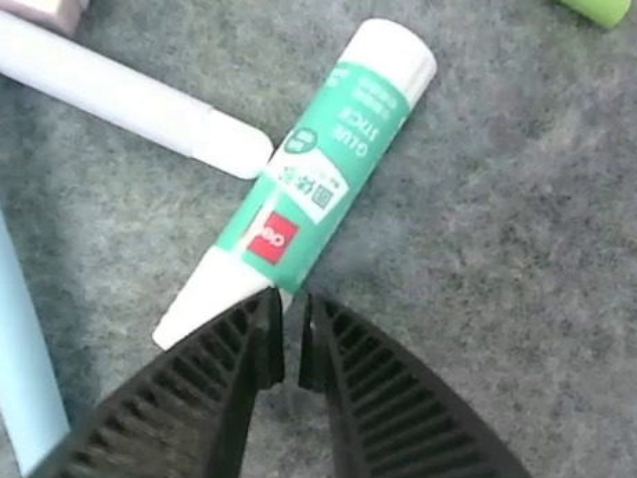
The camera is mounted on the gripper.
1. What's the range from the camera to the glue stick at (306, 183)?
~128 mm
2. What's the camera depth reading for the spot at pixel (528, 241)?
~148 mm
3. Is the spot at pixel (326, 111) nearer the camera than the spot at pixel (535, 64), or is it the reverse?
the spot at pixel (326, 111)
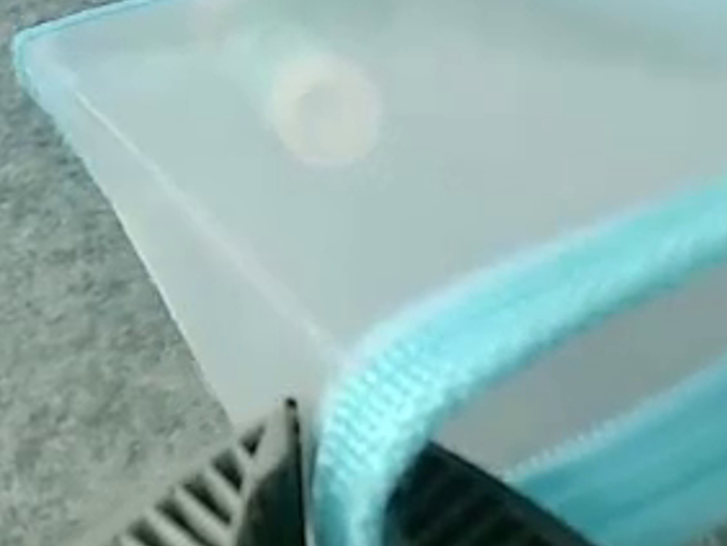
4. What's the range from the camera to the spot at pixel (359, 119)?
~226 mm
5. What's the camera depth reading for the spot at pixel (94, 271)?
~246 mm
6. Is the spot at pixel (666, 531) nearer the camera than the spot at pixel (658, 6), or is it the reverse?
the spot at pixel (666, 531)
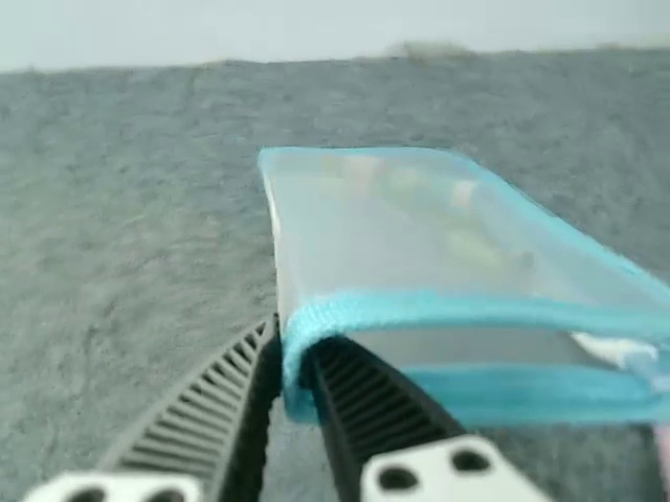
7. What's the range from the camera to the spot at pixel (648, 259)?
~238 mm
8. What's the camera depth reading for the spot at pixel (143, 387)?
~208 mm
9. Is the spot at pixel (398, 449) nearer the camera than the spot at pixel (363, 133), or is it the reverse?
the spot at pixel (398, 449)
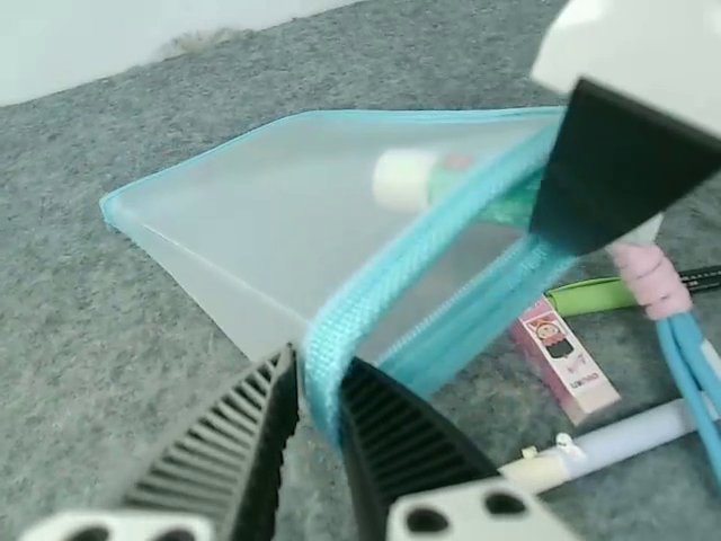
10. What's the range from the camera to the pink eraser at (560, 352)?
~186 mm
11. What's the camera depth reading for the spot at pixel (187, 476)?
~83 mm
12. Is the spot at pixel (246, 505) nearer the camera than the white pen at (614, 441), or is it the reverse?
the spot at pixel (246, 505)
